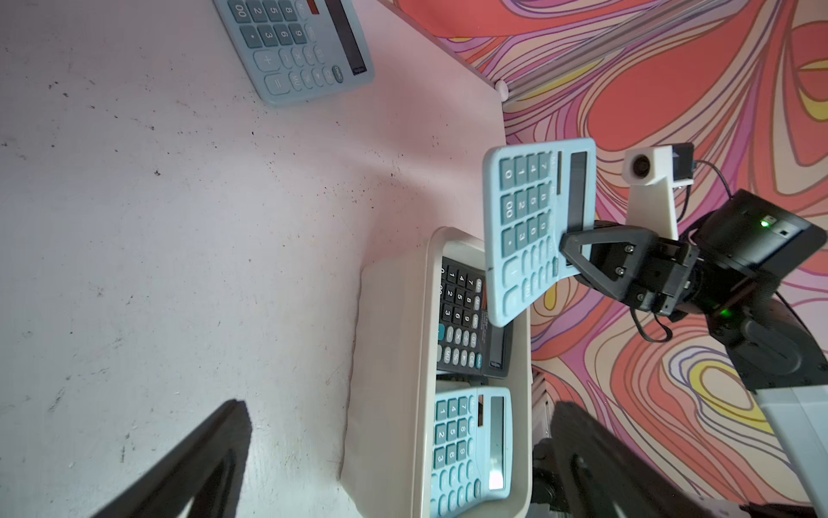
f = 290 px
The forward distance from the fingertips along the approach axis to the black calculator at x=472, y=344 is 205 mm.
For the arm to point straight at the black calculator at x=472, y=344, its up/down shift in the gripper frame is 161 mm down.
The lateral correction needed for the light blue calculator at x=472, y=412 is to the right.
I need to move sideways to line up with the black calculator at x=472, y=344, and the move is 69 mm right.
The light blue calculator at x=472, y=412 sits 336 mm from the camera.
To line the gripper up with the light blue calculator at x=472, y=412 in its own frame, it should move 66 mm right and 217 mm down.
